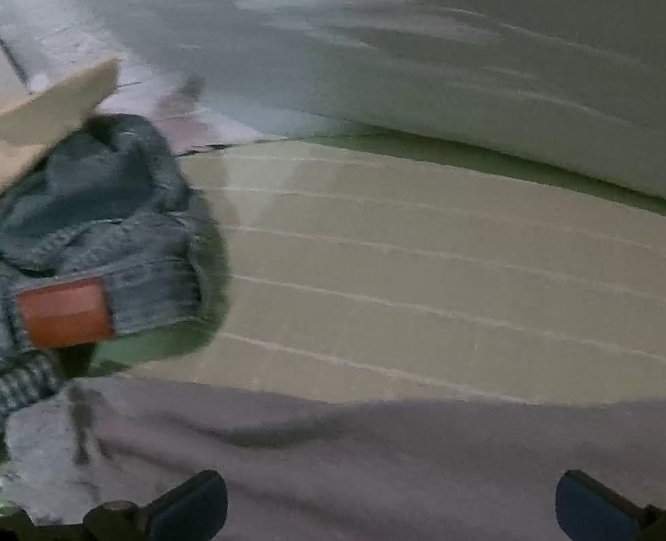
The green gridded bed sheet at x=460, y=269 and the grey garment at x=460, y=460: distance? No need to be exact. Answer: 0.13 metres
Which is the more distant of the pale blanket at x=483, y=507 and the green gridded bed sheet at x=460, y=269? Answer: the green gridded bed sheet
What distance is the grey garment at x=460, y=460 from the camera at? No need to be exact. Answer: 0.23 metres
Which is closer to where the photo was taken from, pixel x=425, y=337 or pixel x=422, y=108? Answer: pixel x=425, y=337
